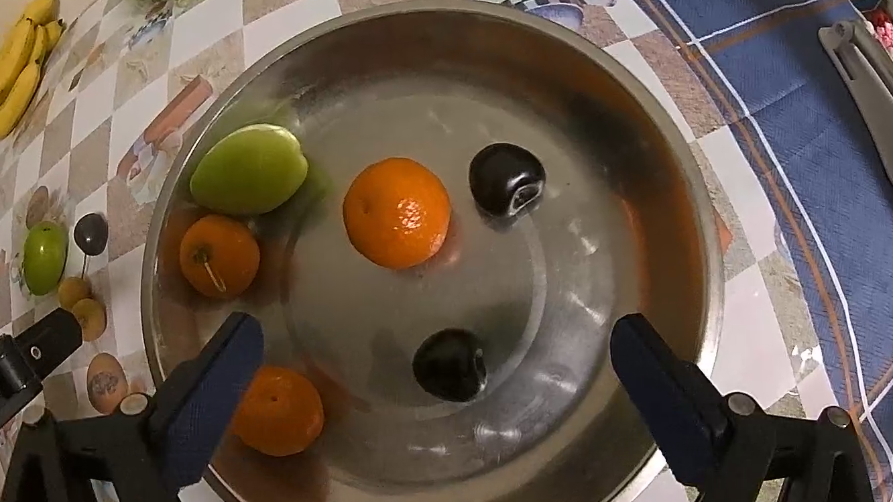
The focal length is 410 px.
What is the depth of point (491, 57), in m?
0.171
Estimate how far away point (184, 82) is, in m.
0.232
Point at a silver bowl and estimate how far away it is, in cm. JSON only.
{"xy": [415, 489], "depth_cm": 13.4}
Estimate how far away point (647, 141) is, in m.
0.136
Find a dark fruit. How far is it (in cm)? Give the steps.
Position in the image: (508, 175)
Edges: (474, 199), (534, 156)
Apparent size = sqrt((534 - 474)**2 + (199 - 156)**2) = 74 px
Actual size ~ 2.8 cm
Distance from the camera = focal length * actual size / apparent size = 410 * 2.8 / 74 = 15.5 cm
